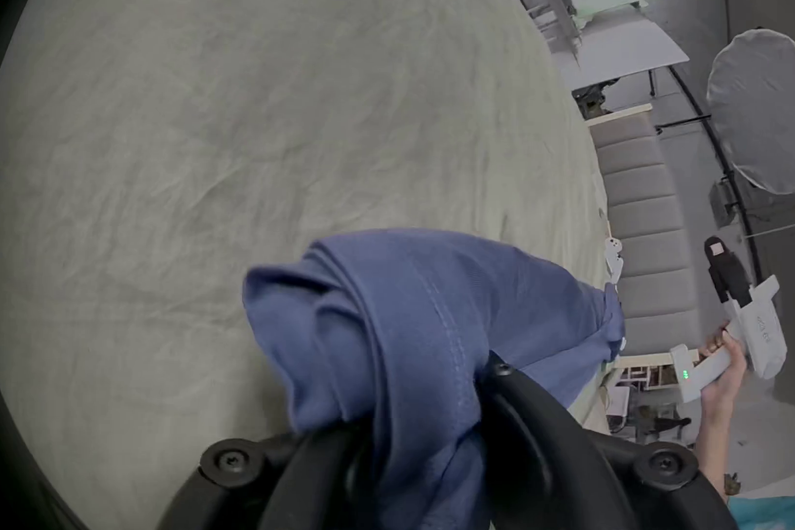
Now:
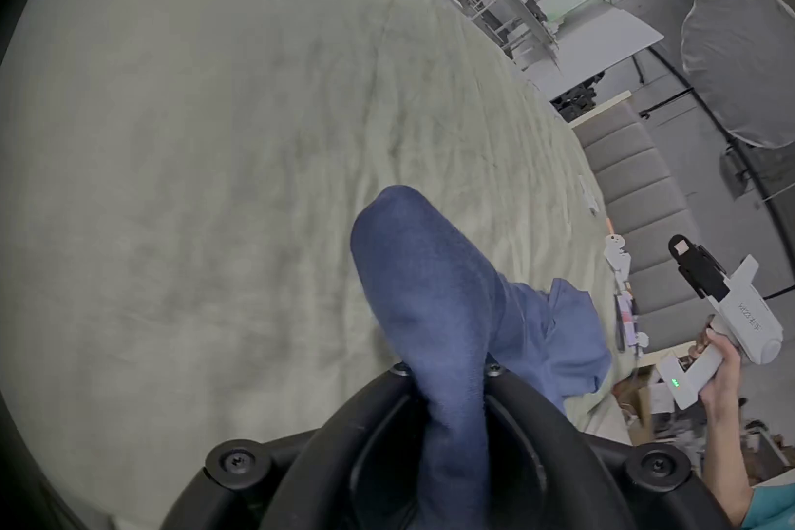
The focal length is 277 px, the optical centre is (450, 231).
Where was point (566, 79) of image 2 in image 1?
[584, 76]
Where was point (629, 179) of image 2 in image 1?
[635, 188]
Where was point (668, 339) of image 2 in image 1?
[644, 347]
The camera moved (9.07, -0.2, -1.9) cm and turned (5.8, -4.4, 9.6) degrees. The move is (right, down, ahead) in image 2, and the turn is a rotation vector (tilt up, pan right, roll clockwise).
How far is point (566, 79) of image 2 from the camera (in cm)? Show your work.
Same point in image 1: (584, 76)
Lens distortion: too large to triangulate
Depth by eye ≈ 259.4 cm
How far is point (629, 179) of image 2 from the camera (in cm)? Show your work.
Same point in image 1: (635, 188)
Lens distortion: too large to triangulate
Depth by eye ≈ 102.0 cm
